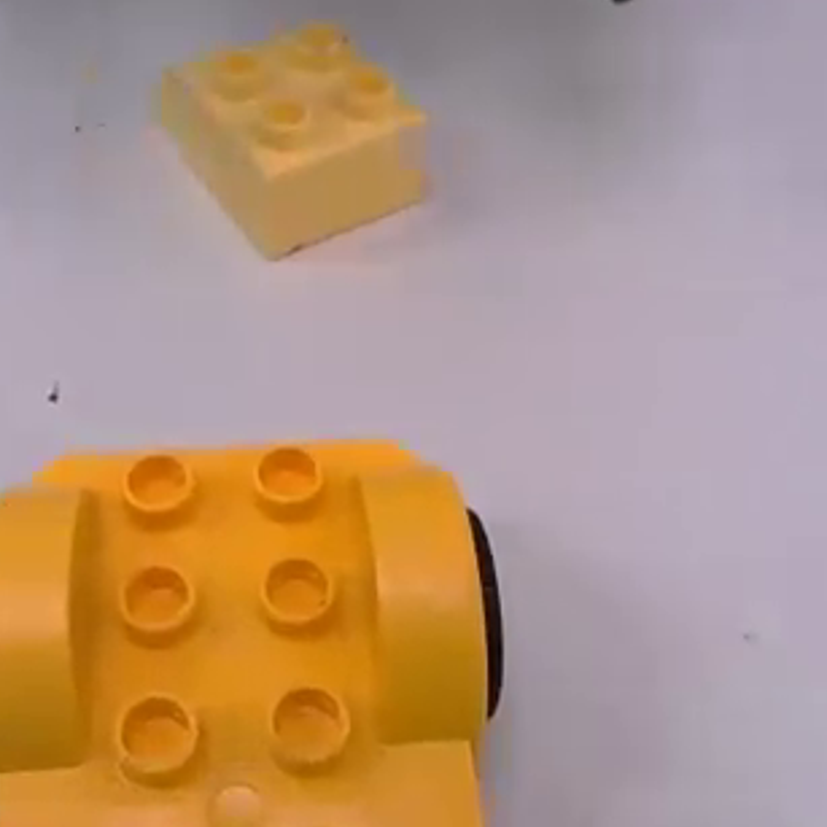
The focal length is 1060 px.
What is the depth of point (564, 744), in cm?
13.5
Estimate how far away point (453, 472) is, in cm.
16.0
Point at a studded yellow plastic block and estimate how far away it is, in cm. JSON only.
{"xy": [297, 130], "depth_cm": 18.1}
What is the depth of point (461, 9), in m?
0.236
